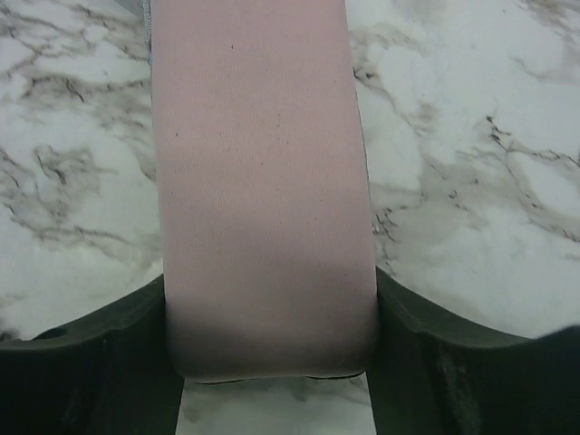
What's the range from the camera to the spot at pixel column 311, row 292 in inches?

4.1 inches.

Estimate the true distance between the umbrella at column 263, row 181 and the spot at pixel column 179, row 190. (in inches)

1.0 inches.

Does the gap between the lens and the umbrella at column 263, row 181 exceed 2 inches? Return a boolean.

True

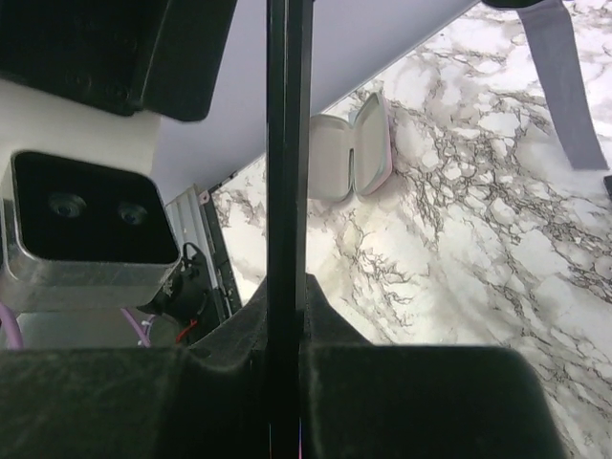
What's the range from the camera to the spot at pixel column 518, row 176 in inches?

18.4 inches.

Estimate the true distance between the spot at pixel column 201, row 35 and the shaft at column 287, row 143. (in inches)

2.2 inches.

Does the gap between the lens and the shaft at column 287, row 143 exceed 7 inches? Return a boolean.

False

